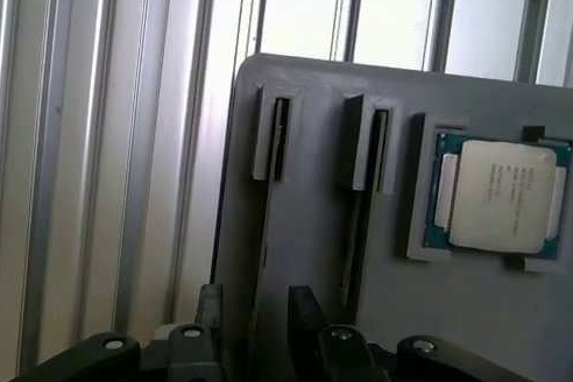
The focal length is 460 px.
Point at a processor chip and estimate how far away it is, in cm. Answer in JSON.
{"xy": [506, 179], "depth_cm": 17.4}
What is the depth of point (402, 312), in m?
0.190
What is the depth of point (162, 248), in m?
0.197
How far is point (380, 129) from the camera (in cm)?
16.2
